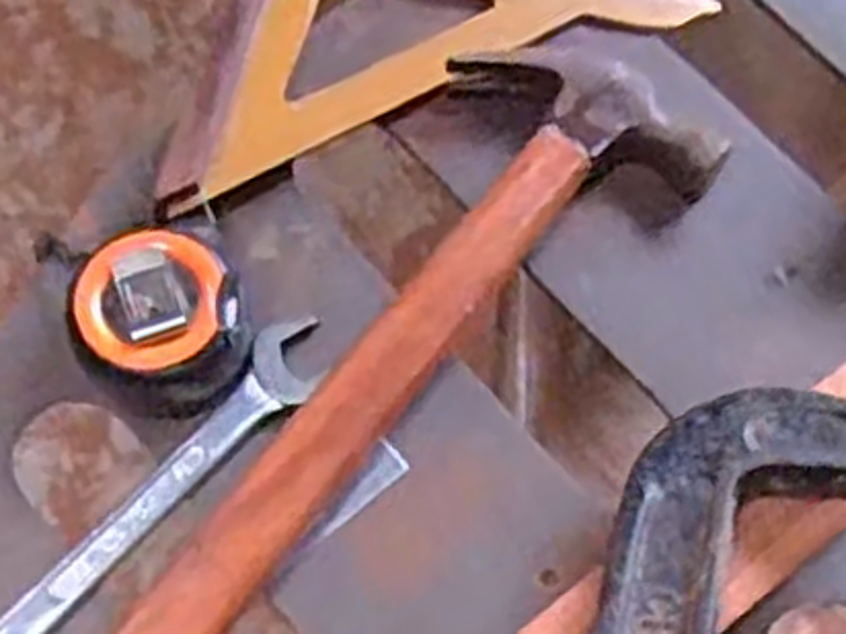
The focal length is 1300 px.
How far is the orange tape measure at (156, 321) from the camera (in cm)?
45.2
